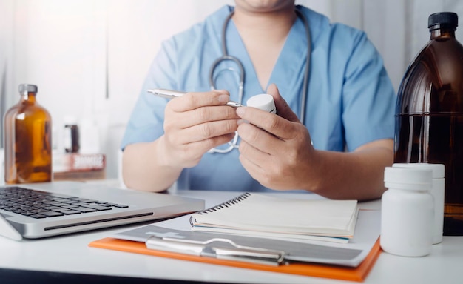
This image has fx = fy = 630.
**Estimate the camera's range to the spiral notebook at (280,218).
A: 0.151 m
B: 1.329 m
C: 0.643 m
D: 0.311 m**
C

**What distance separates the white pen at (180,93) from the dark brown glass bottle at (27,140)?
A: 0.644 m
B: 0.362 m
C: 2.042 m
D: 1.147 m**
B

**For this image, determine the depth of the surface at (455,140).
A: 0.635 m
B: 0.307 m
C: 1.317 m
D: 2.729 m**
A

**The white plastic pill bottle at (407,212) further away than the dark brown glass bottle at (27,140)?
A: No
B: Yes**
A

